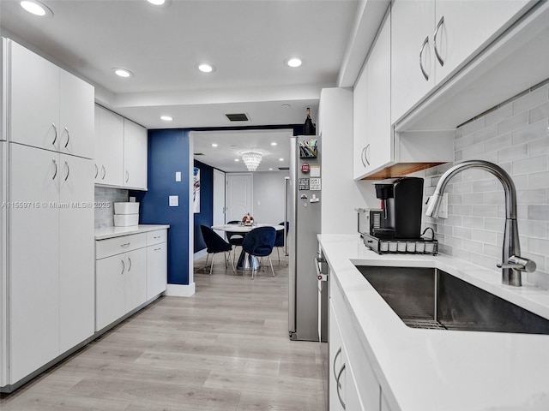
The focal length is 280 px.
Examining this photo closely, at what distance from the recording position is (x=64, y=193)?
2059 millimetres

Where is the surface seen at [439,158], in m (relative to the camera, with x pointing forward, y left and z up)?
(1.38, -0.83, 0.23)

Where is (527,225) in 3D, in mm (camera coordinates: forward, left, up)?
(915, -839, -67)

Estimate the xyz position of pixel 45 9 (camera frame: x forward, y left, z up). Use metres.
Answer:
(1.69, 1.40, 1.20)

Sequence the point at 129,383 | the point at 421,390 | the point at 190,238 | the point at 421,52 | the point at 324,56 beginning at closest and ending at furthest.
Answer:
the point at 421,390 → the point at 421,52 → the point at 129,383 → the point at 324,56 → the point at 190,238

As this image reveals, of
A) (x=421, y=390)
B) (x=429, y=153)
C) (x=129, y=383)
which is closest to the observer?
(x=421, y=390)

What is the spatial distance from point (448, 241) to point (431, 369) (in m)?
1.18

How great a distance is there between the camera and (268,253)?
15.3ft

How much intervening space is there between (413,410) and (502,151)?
1075 millimetres

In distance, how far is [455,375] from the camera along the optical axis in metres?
0.43

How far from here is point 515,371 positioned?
0.44 m

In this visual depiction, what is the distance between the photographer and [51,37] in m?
1.97

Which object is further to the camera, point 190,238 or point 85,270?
point 190,238

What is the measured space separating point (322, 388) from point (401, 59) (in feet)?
6.37

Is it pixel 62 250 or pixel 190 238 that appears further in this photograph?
pixel 190 238

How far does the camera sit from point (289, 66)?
7.77ft

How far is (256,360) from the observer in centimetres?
211

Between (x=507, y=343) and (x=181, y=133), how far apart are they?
3.80m

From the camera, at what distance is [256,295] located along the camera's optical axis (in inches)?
144

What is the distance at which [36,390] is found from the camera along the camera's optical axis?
1772 mm

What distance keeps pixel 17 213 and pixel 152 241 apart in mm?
1674

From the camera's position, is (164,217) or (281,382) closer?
(281,382)

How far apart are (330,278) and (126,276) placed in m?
2.31
